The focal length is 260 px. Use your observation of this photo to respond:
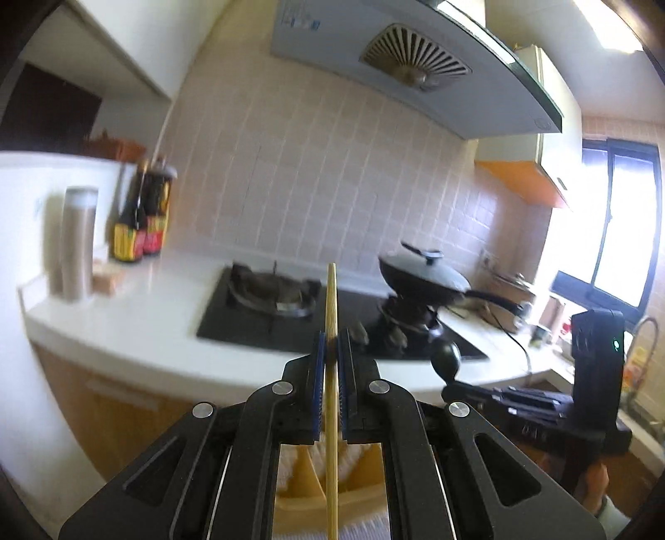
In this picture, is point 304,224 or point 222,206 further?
point 304,224

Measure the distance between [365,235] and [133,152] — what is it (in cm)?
84.0

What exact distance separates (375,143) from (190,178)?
653mm

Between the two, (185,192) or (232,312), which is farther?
(185,192)

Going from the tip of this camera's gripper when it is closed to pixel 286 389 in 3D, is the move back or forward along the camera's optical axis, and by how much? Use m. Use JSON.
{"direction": "back", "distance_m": 0.054}

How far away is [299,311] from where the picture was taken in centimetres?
57.2

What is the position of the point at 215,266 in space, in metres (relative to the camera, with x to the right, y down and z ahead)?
(-0.351, -0.029, 0.708)

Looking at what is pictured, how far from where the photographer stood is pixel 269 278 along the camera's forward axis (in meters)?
0.621

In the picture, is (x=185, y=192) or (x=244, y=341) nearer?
(x=244, y=341)

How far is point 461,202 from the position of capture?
1006 millimetres

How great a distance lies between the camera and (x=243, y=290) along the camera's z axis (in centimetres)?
57.3

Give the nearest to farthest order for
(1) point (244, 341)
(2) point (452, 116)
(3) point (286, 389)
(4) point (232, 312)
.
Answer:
(3) point (286, 389), (1) point (244, 341), (4) point (232, 312), (2) point (452, 116)

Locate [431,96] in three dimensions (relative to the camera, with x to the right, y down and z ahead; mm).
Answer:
(367, -665, 727)

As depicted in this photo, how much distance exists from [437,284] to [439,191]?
1.805 feet

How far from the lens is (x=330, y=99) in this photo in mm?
739

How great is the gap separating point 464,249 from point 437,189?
325 mm

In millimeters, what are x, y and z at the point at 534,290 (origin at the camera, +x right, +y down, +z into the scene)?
(918, 68, 892)

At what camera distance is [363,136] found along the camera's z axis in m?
0.814

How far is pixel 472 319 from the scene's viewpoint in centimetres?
98.0

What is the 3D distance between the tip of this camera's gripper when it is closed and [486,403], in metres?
0.130

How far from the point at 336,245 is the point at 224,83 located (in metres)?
0.722

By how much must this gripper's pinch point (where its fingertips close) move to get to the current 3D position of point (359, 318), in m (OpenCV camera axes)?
(0.070, 0.075, 0.520)

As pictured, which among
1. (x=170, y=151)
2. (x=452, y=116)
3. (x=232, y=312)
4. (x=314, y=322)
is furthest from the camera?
(x=452, y=116)

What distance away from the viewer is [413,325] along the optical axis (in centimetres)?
68.4

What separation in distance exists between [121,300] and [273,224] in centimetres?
55.9

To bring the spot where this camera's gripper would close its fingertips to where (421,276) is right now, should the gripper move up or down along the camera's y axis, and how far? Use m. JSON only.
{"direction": "up", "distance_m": 0.034}

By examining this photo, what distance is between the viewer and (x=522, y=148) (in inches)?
27.66
